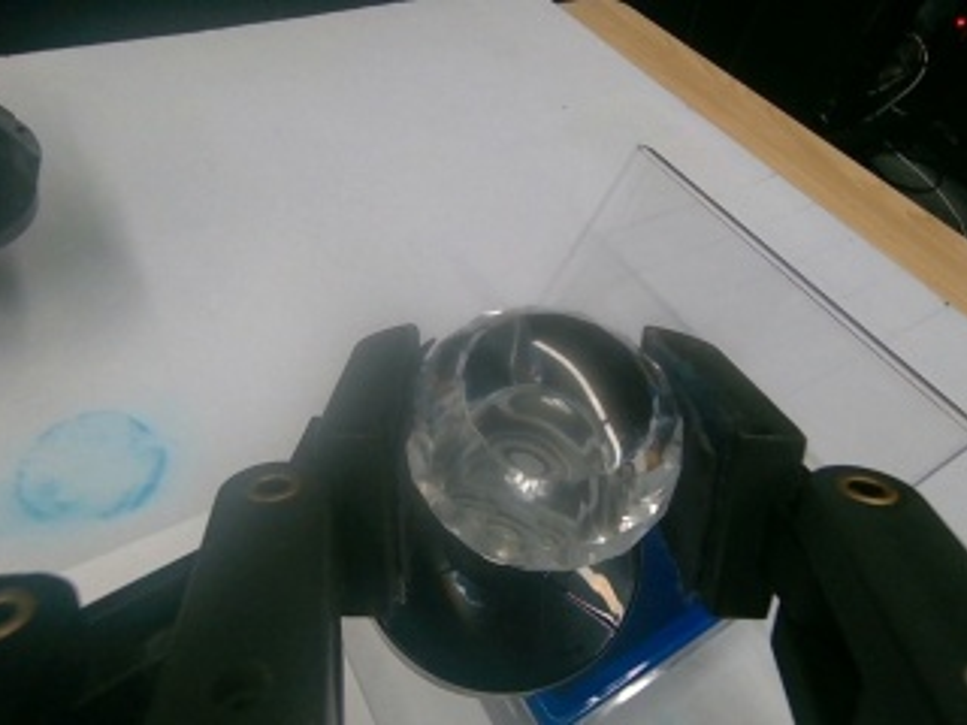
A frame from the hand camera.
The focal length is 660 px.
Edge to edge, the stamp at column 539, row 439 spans 4cm.
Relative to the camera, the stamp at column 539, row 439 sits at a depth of 9cm.
